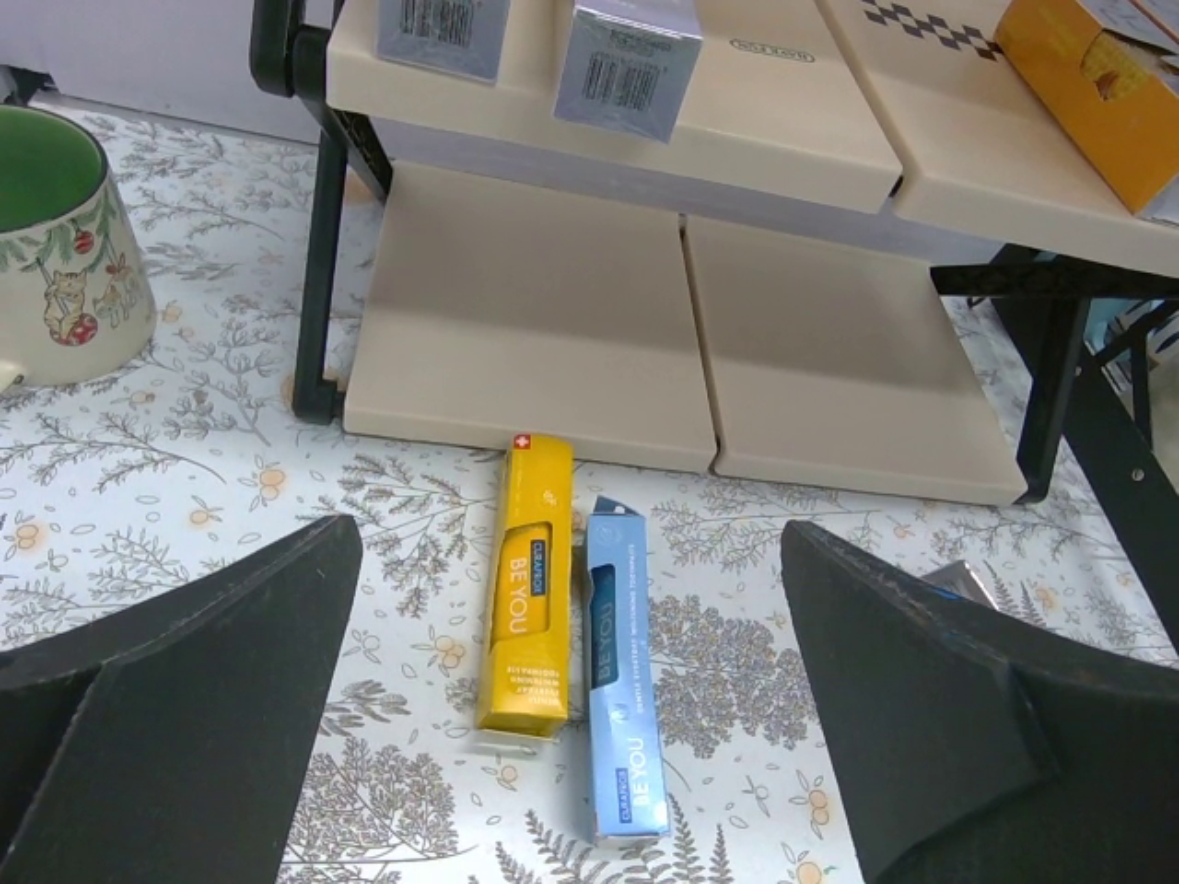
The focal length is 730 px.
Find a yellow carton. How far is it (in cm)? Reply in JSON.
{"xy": [525, 639], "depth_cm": 35.1}
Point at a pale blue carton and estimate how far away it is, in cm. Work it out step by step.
Location: (623, 722)
Edges: (612, 501), (633, 843)
Size in pixels = √((633 - 612)² + (843 - 501)²) = 343 px
Real size ≈ 16.9 cm
Distance = focal length × real size / size in pixels = 730 × 16.9 / 343 = 36.0 cm
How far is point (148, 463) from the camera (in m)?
0.39
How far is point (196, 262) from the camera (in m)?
0.48
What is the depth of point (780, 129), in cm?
29.0
